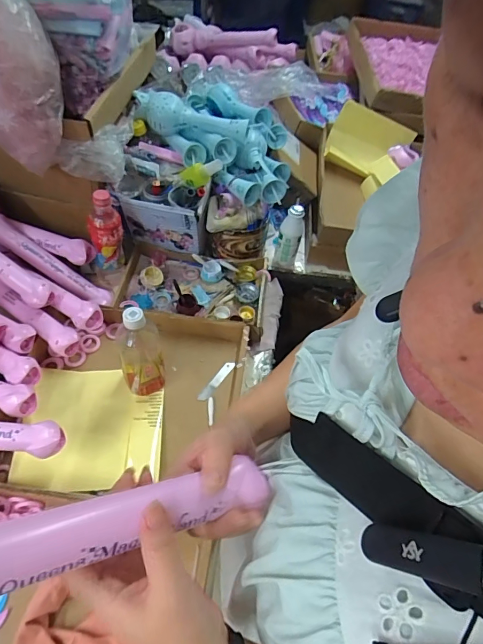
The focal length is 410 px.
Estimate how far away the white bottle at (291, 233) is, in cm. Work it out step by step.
Edges: (296, 204), (285, 268)
True span ≈ 14.3 cm
Span in the image = sqrt((296 - 285)^2 + (268 - 204)^2) = 65 px
Distance = focal length * true span / span in the image = 410 * 14.3 / 65 = 90.2 cm
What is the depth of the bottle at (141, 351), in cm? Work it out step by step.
Edges: (133, 306), (146, 396)
True span ≈ 14.6 cm
Span in the image = sqrt((146 - 133)^2 + (396 - 306)^2) = 91 px
Distance = focal length * true span / span in the image = 410 * 14.6 / 91 = 65.8 cm
